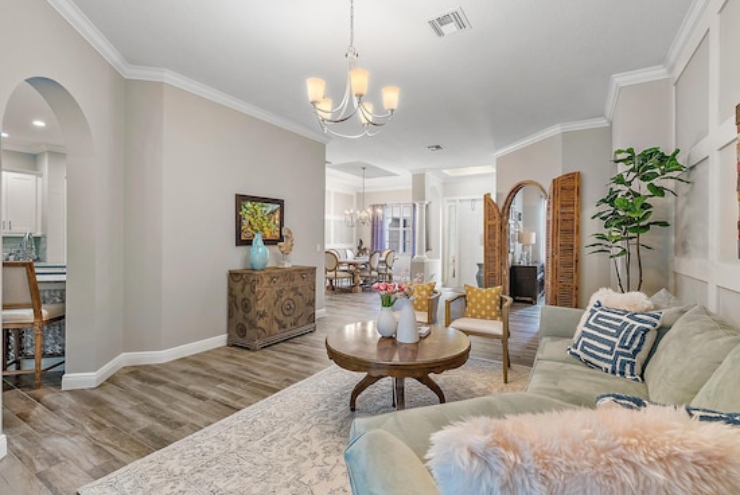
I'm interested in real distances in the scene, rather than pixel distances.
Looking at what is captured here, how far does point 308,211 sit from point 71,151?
112 inches

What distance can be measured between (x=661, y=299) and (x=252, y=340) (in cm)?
369

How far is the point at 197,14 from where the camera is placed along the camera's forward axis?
2.62 meters

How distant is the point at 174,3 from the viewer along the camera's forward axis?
251 cm

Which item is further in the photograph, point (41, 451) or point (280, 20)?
point (280, 20)

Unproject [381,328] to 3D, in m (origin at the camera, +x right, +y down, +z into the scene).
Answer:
(0.08, 0.59, 2.61)

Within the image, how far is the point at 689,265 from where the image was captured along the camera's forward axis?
2.71m

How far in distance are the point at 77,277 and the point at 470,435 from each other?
3.59 metres

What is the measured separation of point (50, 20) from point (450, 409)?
3422 mm

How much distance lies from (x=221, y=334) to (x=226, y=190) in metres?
1.63

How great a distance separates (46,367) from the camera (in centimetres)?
331

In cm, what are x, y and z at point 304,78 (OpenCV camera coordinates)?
(-64, -167, 362)

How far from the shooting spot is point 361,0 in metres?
2.45

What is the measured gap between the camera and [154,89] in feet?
11.6

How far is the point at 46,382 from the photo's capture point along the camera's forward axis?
308cm

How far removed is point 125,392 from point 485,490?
3.25 meters

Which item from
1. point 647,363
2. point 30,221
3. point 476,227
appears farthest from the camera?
point 476,227

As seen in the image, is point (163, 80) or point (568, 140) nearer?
point (163, 80)

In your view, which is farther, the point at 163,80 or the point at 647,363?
the point at 163,80

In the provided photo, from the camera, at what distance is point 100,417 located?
2.50m

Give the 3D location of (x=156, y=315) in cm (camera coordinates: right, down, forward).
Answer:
(-206, 66, 355)

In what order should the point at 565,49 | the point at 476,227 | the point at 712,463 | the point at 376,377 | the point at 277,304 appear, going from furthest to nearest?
the point at 476,227 → the point at 277,304 → the point at 565,49 → the point at 376,377 → the point at 712,463

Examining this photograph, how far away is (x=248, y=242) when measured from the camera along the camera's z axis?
4.42 meters
